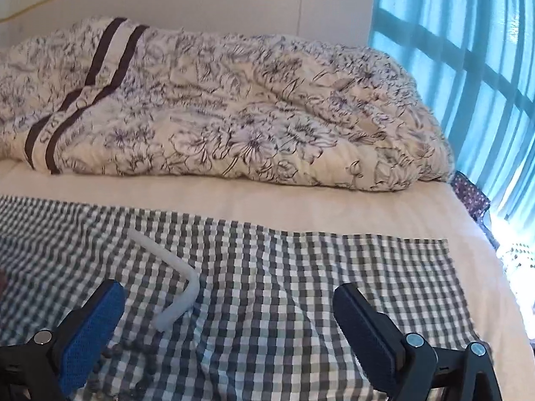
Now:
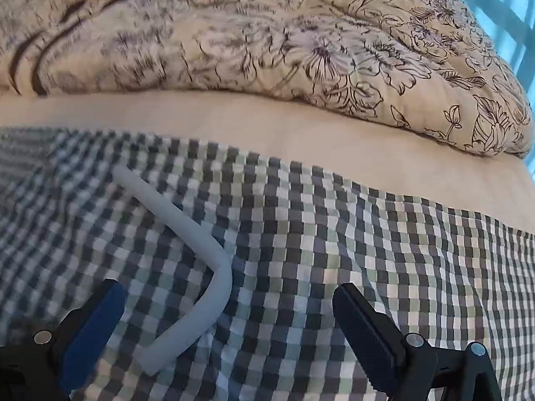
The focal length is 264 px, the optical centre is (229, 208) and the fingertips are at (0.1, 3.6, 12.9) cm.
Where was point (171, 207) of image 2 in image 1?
[164, 250]
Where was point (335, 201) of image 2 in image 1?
[256, 240]
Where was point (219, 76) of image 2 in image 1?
[187, 166]
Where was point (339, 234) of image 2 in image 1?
[257, 258]
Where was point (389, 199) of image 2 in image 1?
[295, 236]
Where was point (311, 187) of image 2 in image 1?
[242, 234]
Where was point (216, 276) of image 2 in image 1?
[190, 282]
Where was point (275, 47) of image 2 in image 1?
[222, 144]
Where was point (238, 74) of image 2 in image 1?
[200, 165]
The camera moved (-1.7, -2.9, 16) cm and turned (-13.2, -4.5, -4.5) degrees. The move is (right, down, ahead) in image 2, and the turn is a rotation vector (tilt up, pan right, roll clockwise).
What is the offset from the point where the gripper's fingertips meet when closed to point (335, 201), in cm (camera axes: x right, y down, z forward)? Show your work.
Same point in image 1: (256, 240)
Lens distortion: too large to triangulate
Estimated depth ~ 19.1 cm
Right of the camera ~ 8.1 cm
Down from the camera ~ -0.5 cm
From the fingertips = (right, down, depth) - fingertips = (8.1, -0.5, 19.1) - (0.1, 3.6, 12.9) = (8.0, -4.1, 6.2) cm
If I closed now, would that point be between the fingertips? no
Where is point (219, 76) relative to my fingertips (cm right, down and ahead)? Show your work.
Same point in image 1: (187, 166)
Lens distortion: too large to triangulate
Estimated depth ~ 28.8 cm
Right of the camera ~ -1.2 cm
Down from the camera ~ -15.9 cm
From the fingertips = (right, down, depth) - fingertips = (-1.2, -15.9, 28.8) - (0.1, 3.6, 12.9) = (-1.3, -19.5, 15.9) cm
If I closed now, would that point be between the fingertips? no
